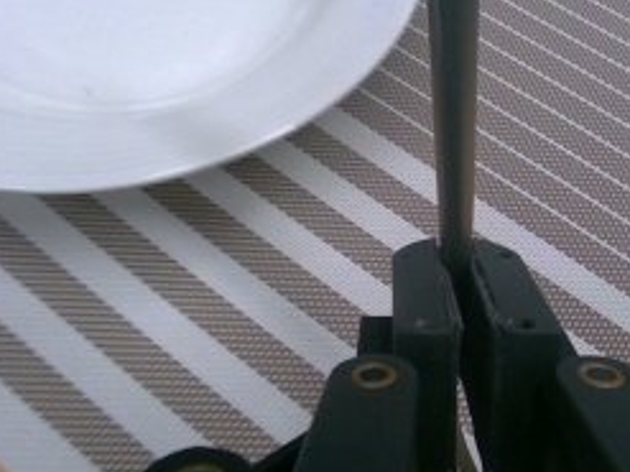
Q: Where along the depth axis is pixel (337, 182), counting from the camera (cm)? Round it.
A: 19
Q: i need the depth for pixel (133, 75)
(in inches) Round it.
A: 8
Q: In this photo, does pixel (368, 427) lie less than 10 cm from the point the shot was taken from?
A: Yes.
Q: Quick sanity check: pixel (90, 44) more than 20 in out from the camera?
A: No.
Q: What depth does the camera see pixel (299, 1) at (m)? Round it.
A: 0.21
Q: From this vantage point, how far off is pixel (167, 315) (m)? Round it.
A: 0.18
